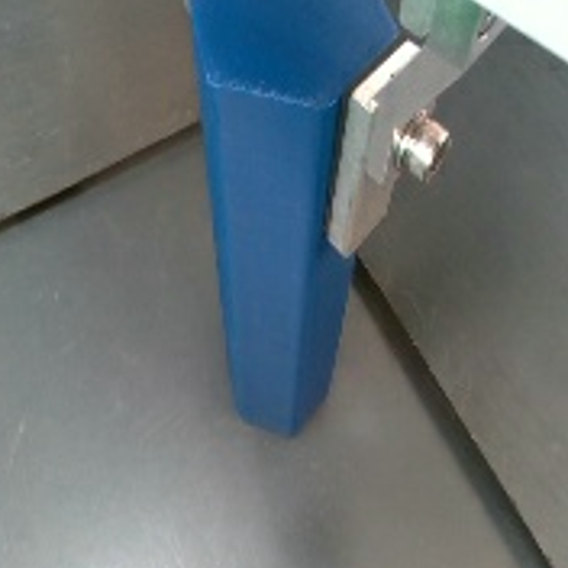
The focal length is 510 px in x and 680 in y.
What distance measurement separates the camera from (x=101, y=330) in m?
0.248

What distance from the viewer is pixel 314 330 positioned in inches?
7.20

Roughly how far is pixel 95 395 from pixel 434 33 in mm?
193

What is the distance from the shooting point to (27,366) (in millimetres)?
238

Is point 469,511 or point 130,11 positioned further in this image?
point 130,11

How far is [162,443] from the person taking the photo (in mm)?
228

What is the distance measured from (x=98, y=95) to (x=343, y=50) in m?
0.195

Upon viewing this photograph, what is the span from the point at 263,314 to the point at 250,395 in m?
0.056

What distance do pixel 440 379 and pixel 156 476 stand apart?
131 millimetres

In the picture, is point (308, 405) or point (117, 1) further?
point (117, 1)

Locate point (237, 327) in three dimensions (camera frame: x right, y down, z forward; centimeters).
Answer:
(-1.7, 1.2, 18.3)

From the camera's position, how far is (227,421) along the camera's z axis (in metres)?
0.234

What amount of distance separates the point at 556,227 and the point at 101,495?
209mm

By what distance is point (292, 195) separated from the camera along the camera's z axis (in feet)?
0.425

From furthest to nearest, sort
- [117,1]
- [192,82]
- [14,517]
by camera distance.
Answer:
[192,82] > [117,1] > [14,517]

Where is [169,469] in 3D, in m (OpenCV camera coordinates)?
(-0.051, 0.062, 0.224)

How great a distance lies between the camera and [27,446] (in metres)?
0.223

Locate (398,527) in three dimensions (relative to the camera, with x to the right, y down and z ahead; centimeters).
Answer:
(4.8, 7.7, 22.0)

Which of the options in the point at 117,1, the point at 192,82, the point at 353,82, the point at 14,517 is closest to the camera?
the point at 353,82

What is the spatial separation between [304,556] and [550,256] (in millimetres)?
137

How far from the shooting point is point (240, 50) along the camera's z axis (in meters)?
0.119

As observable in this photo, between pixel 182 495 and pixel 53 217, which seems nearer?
pixel 182 495

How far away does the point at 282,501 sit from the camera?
0.222 m
